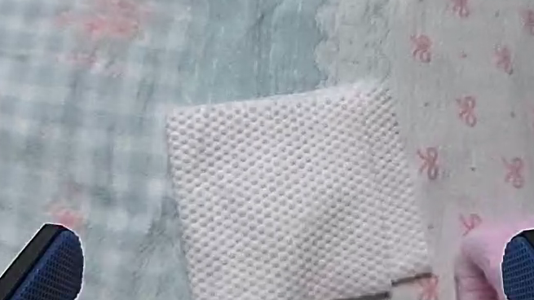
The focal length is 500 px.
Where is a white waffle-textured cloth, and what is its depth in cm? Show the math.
Pixel: (296, 199)
Endpoints: (180, 219), (412, 180)
Apparent span = sqrt((412 - 180)^2 + (219 - 180)^2) = 235 px
Physical span: about 10.8 cm
Depth = focal length * physical span / apparent span = 500 * 10.8 / 235 = 23.0 cm
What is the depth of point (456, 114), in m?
0.25
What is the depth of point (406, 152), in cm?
23.7
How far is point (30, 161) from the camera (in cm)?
21.4
